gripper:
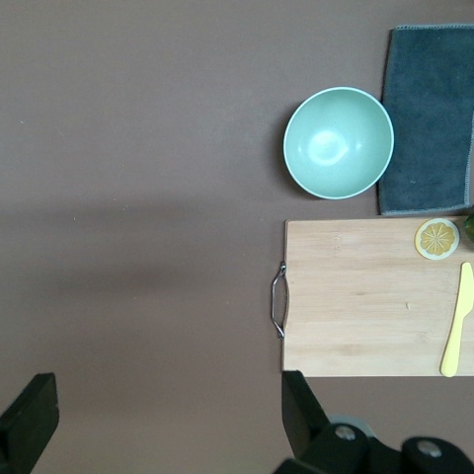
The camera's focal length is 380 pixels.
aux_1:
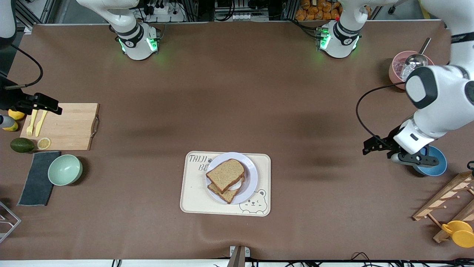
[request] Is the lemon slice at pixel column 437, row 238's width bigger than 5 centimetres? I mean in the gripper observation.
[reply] yes
